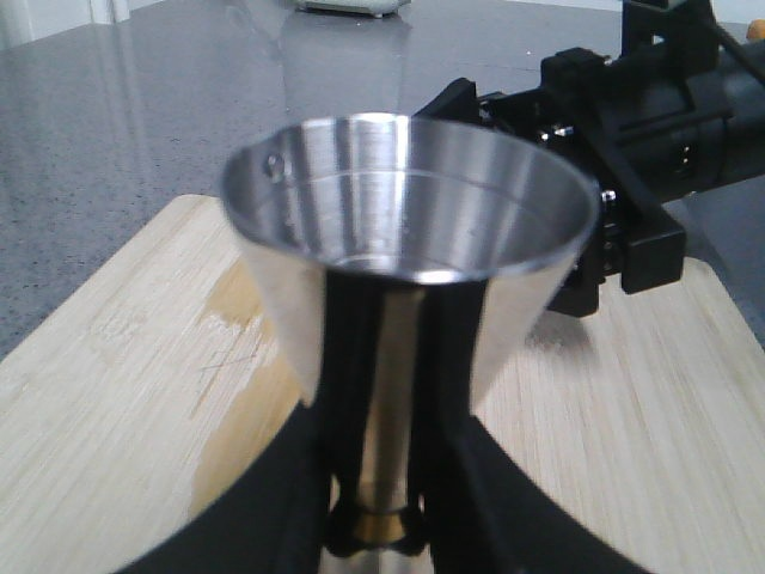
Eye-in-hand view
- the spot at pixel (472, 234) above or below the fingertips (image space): above
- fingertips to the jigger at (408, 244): 3.8 cm
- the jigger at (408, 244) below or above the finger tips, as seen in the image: above
